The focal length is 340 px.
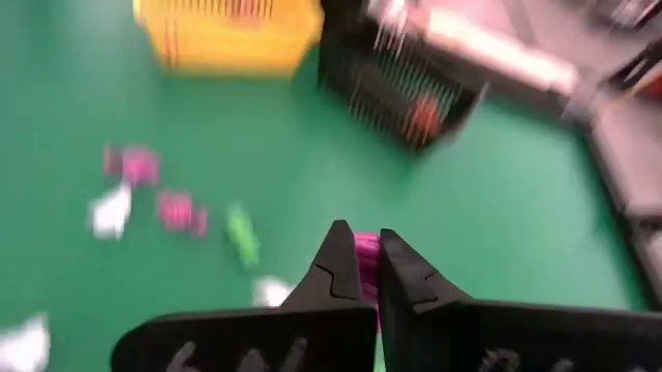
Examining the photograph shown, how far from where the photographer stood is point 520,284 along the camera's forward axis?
11.84 inches

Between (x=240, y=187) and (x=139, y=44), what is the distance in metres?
0.178

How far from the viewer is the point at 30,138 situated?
0.231m

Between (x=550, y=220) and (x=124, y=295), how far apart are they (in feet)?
1.304

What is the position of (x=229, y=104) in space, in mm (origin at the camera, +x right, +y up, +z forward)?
(-96, 75, 304)

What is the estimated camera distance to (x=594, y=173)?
437mm

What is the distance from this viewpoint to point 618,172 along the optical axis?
16.71 inches

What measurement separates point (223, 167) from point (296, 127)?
82 mm

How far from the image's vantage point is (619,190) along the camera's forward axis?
40.8 cm

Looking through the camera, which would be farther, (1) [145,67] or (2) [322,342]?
(1) [145,67]

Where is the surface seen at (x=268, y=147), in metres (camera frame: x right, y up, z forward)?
(-0.058, 0.035, 0.293)

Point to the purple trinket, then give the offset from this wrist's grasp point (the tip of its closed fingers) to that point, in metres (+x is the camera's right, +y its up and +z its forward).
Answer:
(367,251), offset (-0.002, 0.001, -0.020)

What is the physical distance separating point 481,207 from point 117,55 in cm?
37.1

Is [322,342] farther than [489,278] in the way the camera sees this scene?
No

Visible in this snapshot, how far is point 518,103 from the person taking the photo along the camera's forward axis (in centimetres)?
46.7

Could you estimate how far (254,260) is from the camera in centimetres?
23.3

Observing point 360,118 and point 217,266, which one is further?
point 360,118

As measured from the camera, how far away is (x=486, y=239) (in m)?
0.318
